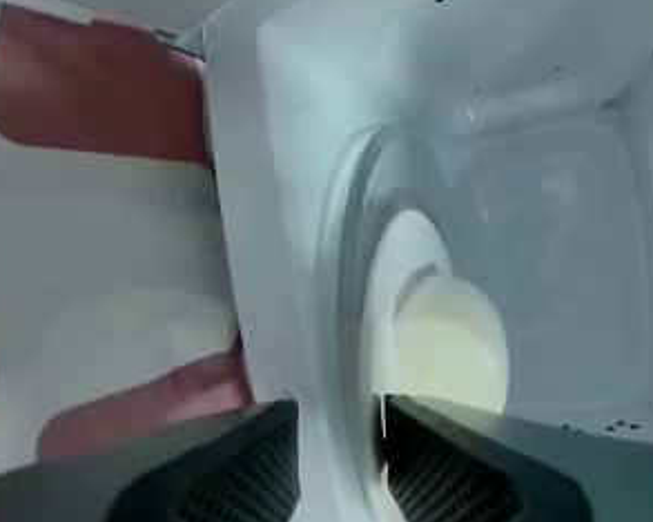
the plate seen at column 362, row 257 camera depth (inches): 4.8
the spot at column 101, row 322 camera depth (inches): 3.7
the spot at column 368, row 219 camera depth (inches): 5.2
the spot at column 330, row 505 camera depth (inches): 4.0
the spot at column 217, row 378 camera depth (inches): 4.9
